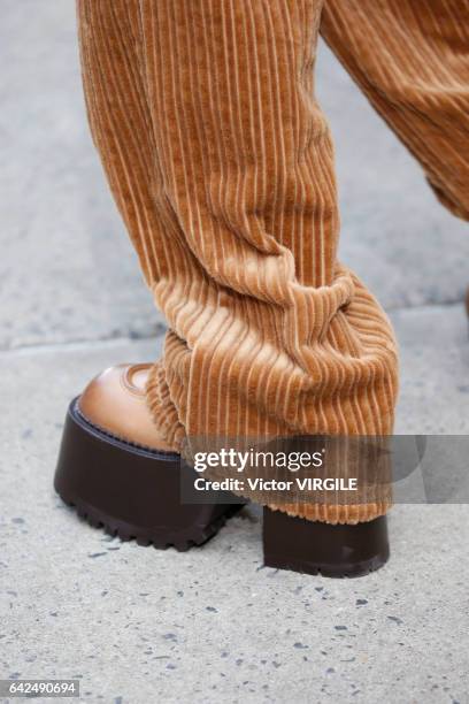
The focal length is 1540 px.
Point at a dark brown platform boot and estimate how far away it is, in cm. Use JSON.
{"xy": [155, 475], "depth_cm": 119.3}
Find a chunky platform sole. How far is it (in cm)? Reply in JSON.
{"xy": [130, 489], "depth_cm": 120.2}
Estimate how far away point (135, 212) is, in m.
1.155
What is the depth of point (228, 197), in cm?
107.9
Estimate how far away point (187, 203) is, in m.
1.099
